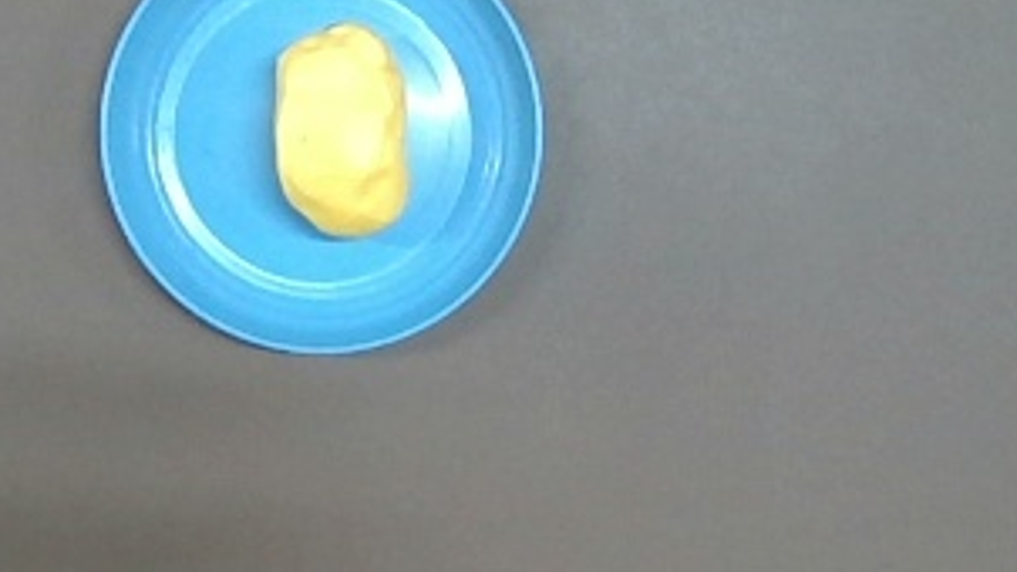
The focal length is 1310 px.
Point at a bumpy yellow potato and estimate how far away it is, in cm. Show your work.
Position in the image: (338, 92)
Edges: (343, 25), (343, 237)
Span in pixels = 237 − 25 = 212 px
Physical span ≈ 9.1 cm
Distance = focal length × physical span ÷ span in pixels = 1310 × 9.1 ÷ 212 = 56.2 cm
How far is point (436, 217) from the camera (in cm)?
59.7
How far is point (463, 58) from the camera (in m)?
0.591
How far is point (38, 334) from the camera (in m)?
0.608
